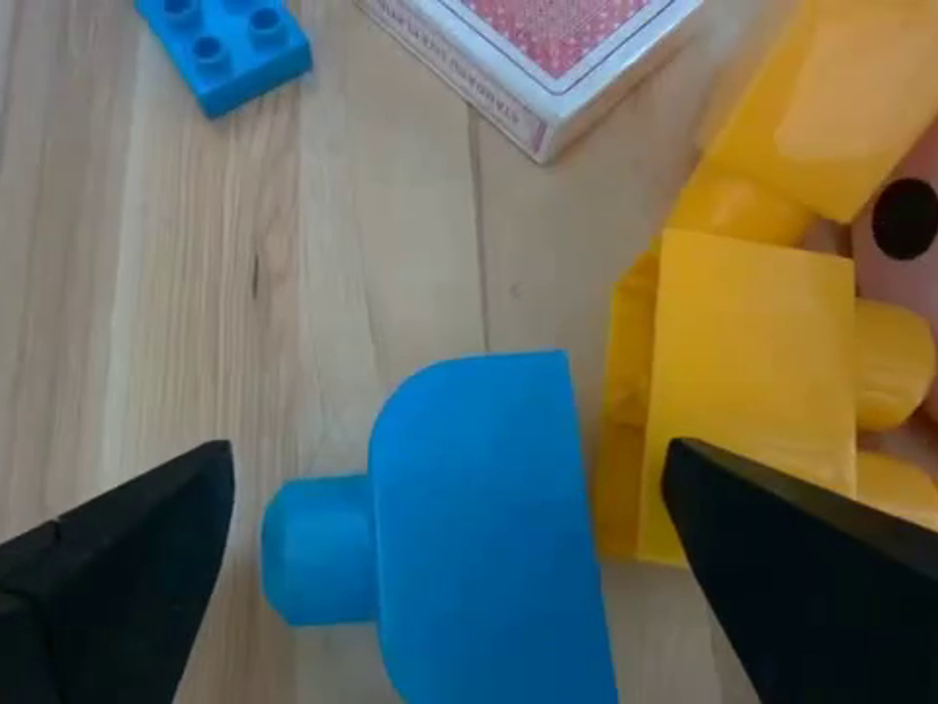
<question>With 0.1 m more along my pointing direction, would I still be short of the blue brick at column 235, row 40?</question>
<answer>no</answer>
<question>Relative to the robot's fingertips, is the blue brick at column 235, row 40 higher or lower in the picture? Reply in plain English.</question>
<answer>In the picture, the blue brick at column 235, row 40 appears higher than the robot's fingertips.</answer>
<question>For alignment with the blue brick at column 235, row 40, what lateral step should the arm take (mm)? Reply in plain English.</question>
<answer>The lateral shift required before the jaws line up with the blue brick at column 235, row 40 is 51 mm left.</answer>
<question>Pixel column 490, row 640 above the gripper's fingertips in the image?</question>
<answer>No.</answer>
